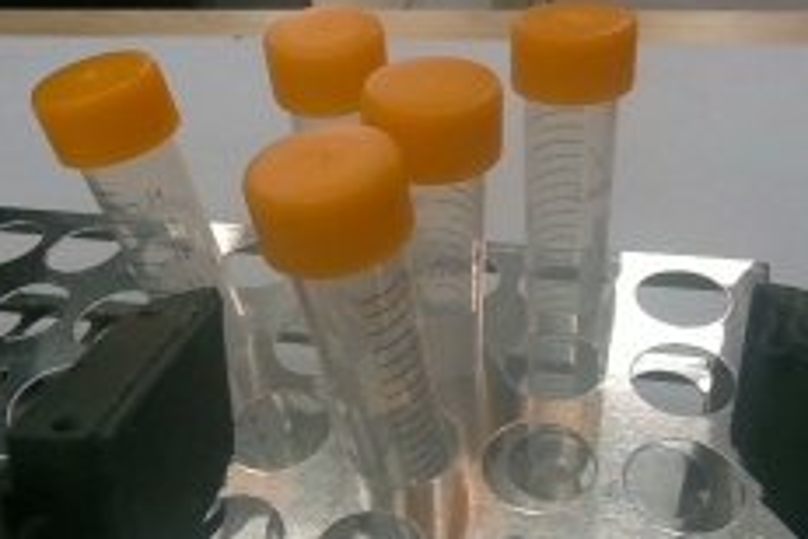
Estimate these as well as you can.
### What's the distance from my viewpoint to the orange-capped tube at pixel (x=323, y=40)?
12.6 cm

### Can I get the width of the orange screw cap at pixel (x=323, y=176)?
2.0 cm

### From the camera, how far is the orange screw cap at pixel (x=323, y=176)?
9.1 cm

